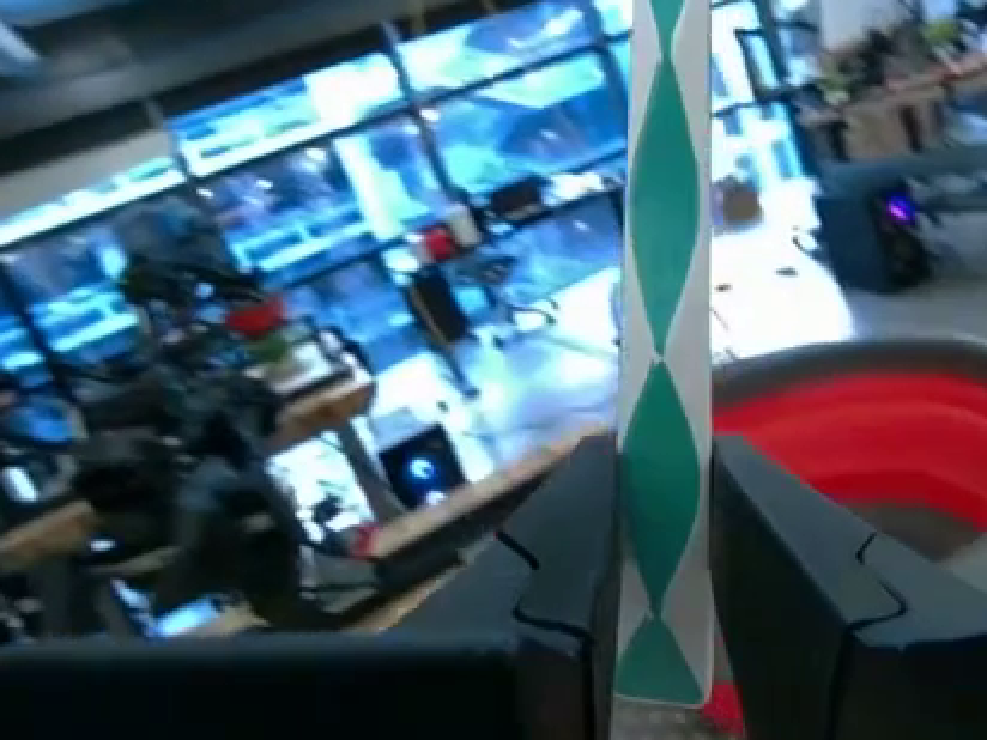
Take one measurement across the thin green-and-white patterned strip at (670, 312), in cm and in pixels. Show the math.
Physical span ~ 1.1 cm
Opposite edges: (626, 312), (707, 312)
Span in pixels = 707 - 626 = 81 px
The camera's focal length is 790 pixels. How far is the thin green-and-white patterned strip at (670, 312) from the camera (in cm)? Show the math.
Distance = focal length * physical span / span in pixels = 790 * 1.1 / 81 = 10.7 cm
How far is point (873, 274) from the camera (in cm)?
353.0
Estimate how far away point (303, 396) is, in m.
1.76
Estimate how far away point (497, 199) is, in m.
4.46
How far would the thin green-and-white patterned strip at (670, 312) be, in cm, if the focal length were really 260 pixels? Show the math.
Distance = focal length * physical span / span in pixels = 260 * 1.1 / 81 = 3.5 cm
